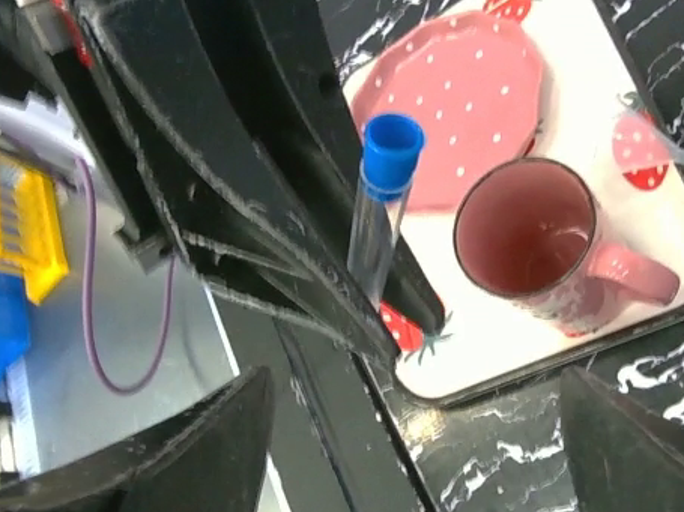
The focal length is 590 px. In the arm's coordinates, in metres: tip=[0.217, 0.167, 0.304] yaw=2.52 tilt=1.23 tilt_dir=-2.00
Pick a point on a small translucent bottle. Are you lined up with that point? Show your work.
Small translucent bottle: pixel (394, 140)
Spot straight below the gripper: (629, 447)
Gap right in the picture ≈ 0.016 m (as if seen from straight overhead; perspective puts the point's pixel left of the landing spot)
Gap up in the picture ≈ 0.045 m
Picture right, in the arm's axes = (cos(yaw), sin(yaw)) = (cos(2.52), sin(2.52)) = (-0.813, 0.582)
Picture up, in the arm's axes = (-sin(yaw), cos(yaw)) = (-0.582, -0.813)
Move = gap right · picture right + gap up · picture up = 0.016 · (-0.813, 0.582) + 0.045 · (-0.582, -0.813) = (-0.039, -0.027) m
New position = tip + move = (0.217, 0.167) + (-0.039, -0.027) = (0.178, 0.140) m
Length of the move = √((-0.039)² + (-0.027)²) = 0.047 m
Lined up (within 0.02 m)? 0.047 ≥ 0.02, so no
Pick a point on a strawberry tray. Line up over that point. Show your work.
Strawberry tray: pixel (495, 346)
Spot straight below the gripper: (629, 447)
Gap right in the picture ≈ -0.089 m
Gap up in the picture ≈ 0.080 m
Picture right, in the arm's axes = (cos(yaw), sin(yaw)) = (cos(2.52), sin(2.52)) = (-0.813, 0.582)
Picture up, in the arm's axes = (-sin(yaw), cos(yaw)) = (-0.582, -0.813)
Move = gap right · picture right + gap up · picture up = -0.089 · (-0.813, 0.582) + 0.080 · (-0.582, -0.813) = (0.026, -0.117) m
New position = tip + move = (0.217, 0.167) + (0.026, -0.117) = (0.243, 0.050) m
Length of the move = √(0.026² + (-0.117)²) = 0.120 m
Lined up before moving (within 0.02 m)? 0.120 ≥ 0.02, so no
